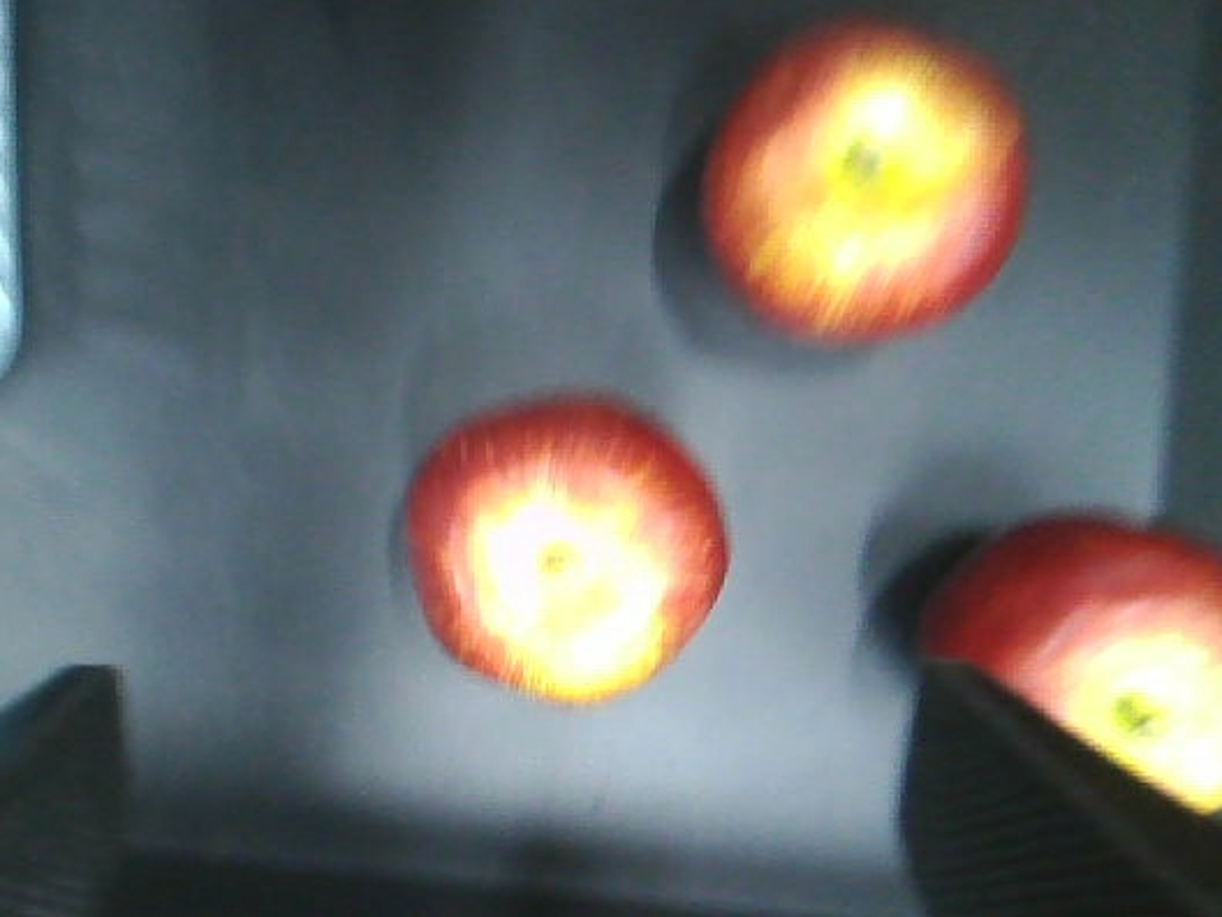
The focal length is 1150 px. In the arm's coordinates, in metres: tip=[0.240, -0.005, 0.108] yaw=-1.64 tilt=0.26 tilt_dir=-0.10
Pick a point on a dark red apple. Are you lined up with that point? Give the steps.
Dark red apple: at (866, 174)
Spot straight below the gripper: (500, 542)
Offset right in the picture ≈ 0.079 m
Offset up in the picture ≈ 0.083 m
Picture right, in the arm's axes = (cos(yaw), sin(yaw)) = (cos(-1.64), sin(-1.64)) = (-0.069, -0.998)
Picture up, in the arm's axes = (-sin(yaw), cos(yaw)) = (0.998, -0.069)
Move = offset right · picture right + offset up · picture up = 0.079 · (-0.069, -0.998) + 0.083 · (0.998, -0.069) = (0.077, -0.085) m
New position = tip + move = (0.240, -0.005) + (0.077, -0.085) = (0.317, -0.090) m
Length of the move = √(0.077² + (-0.085)²) = 0.115 m
Lined up (within 0.02 m)? 0.115 ≥ 0.02, so no
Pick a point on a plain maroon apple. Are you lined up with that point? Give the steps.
Plain maroon apple: at (568, 538)
Spot straight below the gripper: (500, 542)
Offset right in the picture ≈ 0.015 m
Offset up in the picture ≈ 0.002 m
Picture right, in the arm's axes = (cos(yaw), sin(yaw)) = (cos(-1.64), sin(-1.64)) = (-0.069, -0.998)
Picture up, in the arm's axes = (-sin(yaw), cos(yaw)) = (0.998, -0.069)
Move = offset right · picture right + offset up · picture up = 0.015 · (-0.069, -0.998) + 0.002 · (0.998, -0.069) = (0.001, -0.015) m
New position = tip + move = (0.240, -0.005) + (0.001, -0.015) = (0.241, -0.020) m
Length of the move = √(0.001² + (-0.015)²) = 0.015 m
Lined up (within 0.02 m)? 0.015 < 0.02, so yes
